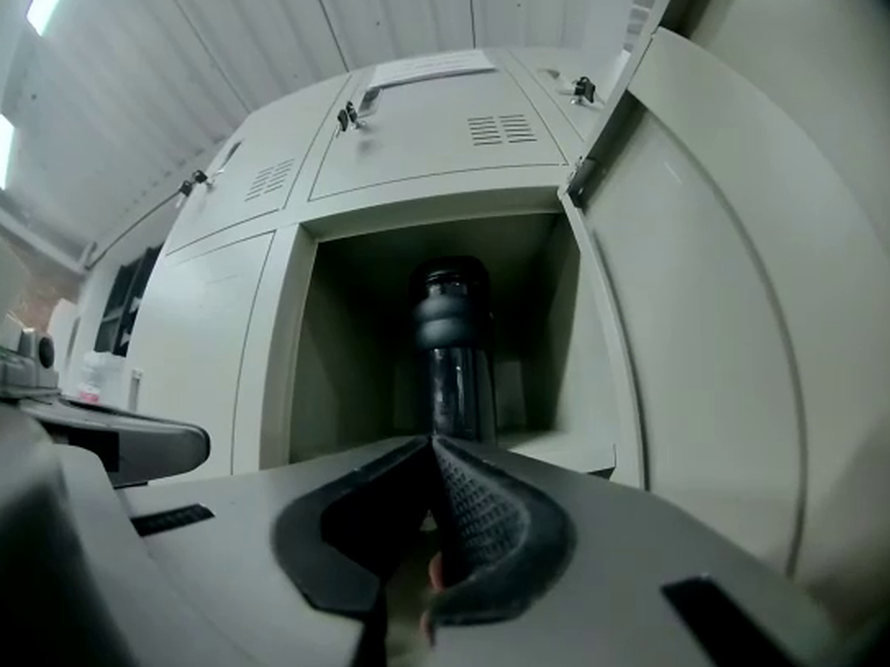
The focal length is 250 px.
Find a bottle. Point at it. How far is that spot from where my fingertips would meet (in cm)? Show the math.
Where the fingertips would meet: pixel (414, 428), depth ≈ 10.7 cm
Bottle: pixel (458, 351), depth ≈ 22.5 cm
Forward = object depth − fingertip depth = 22.5 − 10.7 = 11.8 cm
Right of the fingertips ≈ 3.3 cm
Down from the fingertips ≈ -1.7 cm
Straight-line distance = √(forward² + right² + down²) = √(11.8² + 3.3² + (-1.7)²) = 12.4 cm
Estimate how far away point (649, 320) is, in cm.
12.2
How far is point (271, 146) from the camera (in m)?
0.318
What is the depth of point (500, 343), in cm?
53.1
